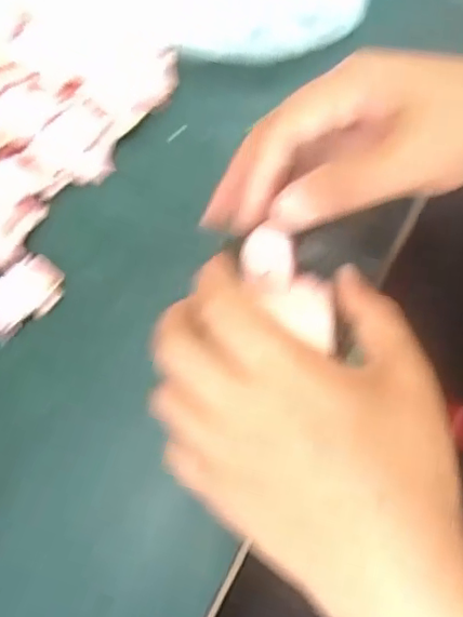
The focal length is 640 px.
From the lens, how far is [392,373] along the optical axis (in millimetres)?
256

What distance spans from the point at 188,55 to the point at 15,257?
14.1cm

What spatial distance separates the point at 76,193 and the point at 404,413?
0.21m

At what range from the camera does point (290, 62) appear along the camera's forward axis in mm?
345

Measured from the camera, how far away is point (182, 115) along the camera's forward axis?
0.35m

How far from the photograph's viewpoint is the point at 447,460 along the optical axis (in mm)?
248

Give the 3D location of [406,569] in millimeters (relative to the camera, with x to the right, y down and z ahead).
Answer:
(61, 90, 234)

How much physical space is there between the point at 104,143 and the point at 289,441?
0.631 ft

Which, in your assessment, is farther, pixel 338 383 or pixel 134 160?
pixel 134 160

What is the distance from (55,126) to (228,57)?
3.90 inches

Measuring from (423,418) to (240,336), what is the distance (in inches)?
3.04

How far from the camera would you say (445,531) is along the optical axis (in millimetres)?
237

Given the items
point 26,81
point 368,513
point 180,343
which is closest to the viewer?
point 368,513

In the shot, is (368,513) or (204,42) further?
(204,42)

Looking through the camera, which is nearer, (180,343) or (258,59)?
(180,343)

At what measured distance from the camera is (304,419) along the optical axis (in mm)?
243

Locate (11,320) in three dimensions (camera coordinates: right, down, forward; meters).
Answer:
(-0.109, 0.005, 0.335)

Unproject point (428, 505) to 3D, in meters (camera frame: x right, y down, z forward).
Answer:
(0.072, 0.070, 0.239)

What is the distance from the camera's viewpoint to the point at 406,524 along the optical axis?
0.770ft

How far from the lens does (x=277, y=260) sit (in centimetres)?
26.8

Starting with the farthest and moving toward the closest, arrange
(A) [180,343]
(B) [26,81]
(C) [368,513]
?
(B) [26,81]
(A) [180,343]
(C) [368,513]

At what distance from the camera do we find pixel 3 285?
0.34 metres

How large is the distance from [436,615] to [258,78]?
0.27 metres
